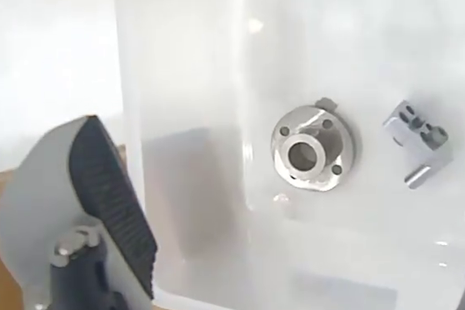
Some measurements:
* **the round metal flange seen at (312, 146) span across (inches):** 2.1
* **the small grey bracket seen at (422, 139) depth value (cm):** 22.8
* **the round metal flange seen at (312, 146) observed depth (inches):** 9.7
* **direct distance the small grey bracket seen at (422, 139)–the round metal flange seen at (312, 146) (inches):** 2.5
